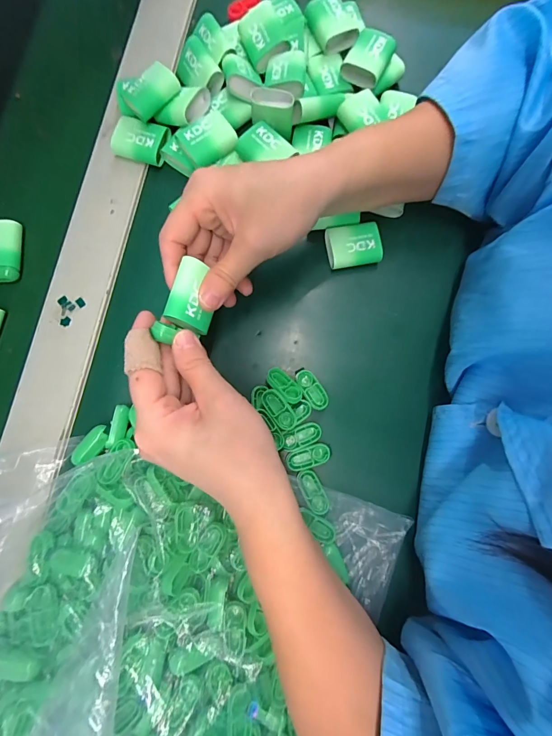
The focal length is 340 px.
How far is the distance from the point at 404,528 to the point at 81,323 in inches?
11.88

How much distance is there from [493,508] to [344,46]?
0.393 metres

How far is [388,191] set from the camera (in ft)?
0.803

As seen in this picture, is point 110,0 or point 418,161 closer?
point 418,161

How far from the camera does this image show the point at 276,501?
18.9cm

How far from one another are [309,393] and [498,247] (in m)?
0.164

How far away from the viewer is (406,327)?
29.0cm

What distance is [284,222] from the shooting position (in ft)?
0.671

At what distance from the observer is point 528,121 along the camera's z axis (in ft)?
0.736

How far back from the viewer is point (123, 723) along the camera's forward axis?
0.210m

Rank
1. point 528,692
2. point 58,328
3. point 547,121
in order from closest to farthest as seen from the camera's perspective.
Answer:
point 528,692
point 547,121
point 58,328

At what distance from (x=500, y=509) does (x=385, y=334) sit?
5.96 inches

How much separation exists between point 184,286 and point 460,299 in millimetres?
204

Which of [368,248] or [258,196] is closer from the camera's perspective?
[258,196]

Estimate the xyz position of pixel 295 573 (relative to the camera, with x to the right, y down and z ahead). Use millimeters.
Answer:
(11, 112, 187)

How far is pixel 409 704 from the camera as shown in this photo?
0.181 meters

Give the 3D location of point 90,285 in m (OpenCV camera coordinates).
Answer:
(-0.156, -0.070, 0.287)

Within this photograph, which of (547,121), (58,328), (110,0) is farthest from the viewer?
(110,0)

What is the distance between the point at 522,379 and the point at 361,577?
0.182 metres

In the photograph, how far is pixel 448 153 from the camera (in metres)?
0.231

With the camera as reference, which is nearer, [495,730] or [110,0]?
[495,730]

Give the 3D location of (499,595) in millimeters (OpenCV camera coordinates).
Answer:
(118, 120, 180)

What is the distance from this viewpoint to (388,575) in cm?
24.9
